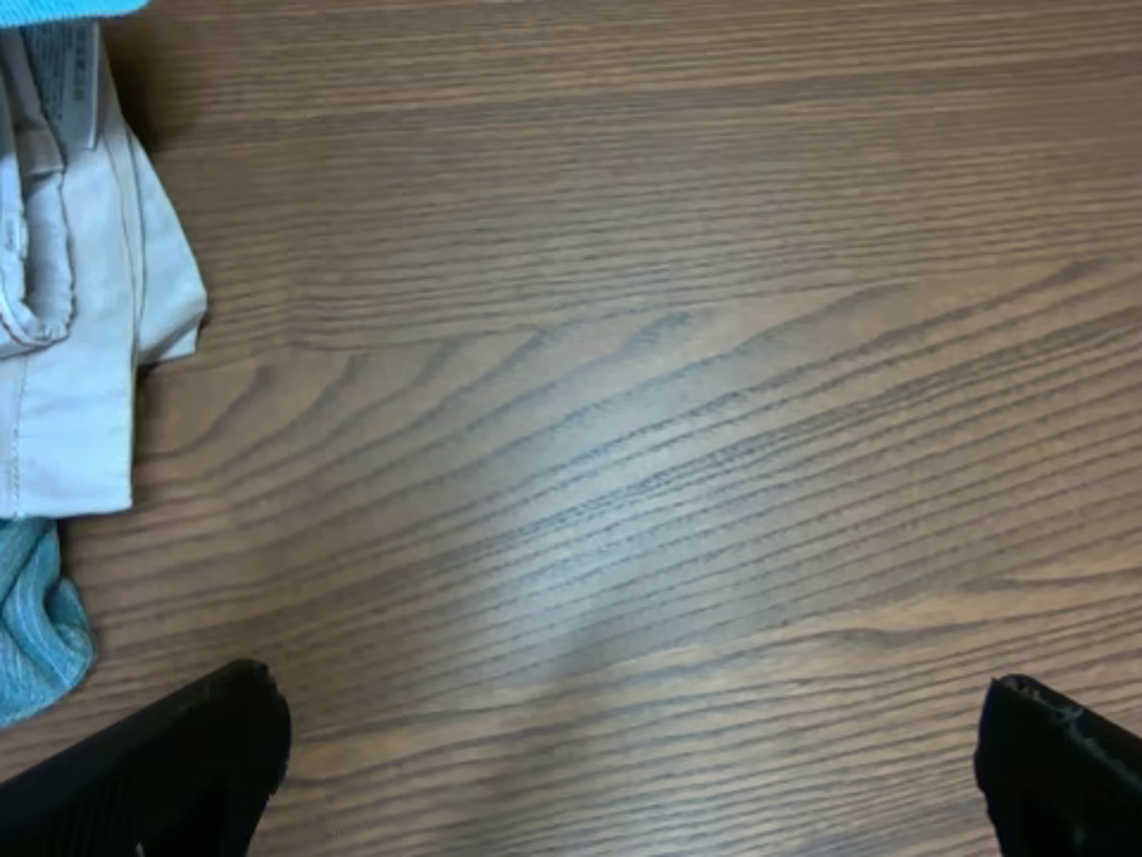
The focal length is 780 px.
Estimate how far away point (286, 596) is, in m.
0.24
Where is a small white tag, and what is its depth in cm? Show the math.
Location: (63, 44)
Opposite edges: (36, 84), (98, 84)
Apparent size = 98 − 36 = 62 px
Real size ≈ 1.7 cm
Distance from the camera = focal length × real size / apparent size = 780 × 1.7 / 62 = 21.4 cm
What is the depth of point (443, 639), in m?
0.25
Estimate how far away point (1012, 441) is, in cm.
30.5
